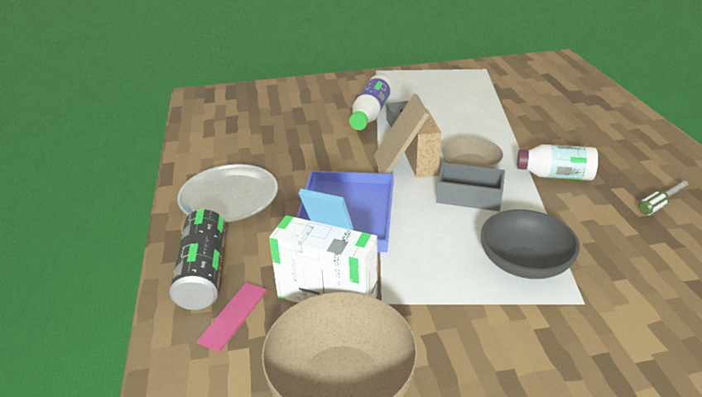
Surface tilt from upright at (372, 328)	43°
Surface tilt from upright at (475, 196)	0°
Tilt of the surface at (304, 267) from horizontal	90°
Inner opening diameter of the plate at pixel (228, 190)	143 mm
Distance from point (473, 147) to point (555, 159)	133 mm
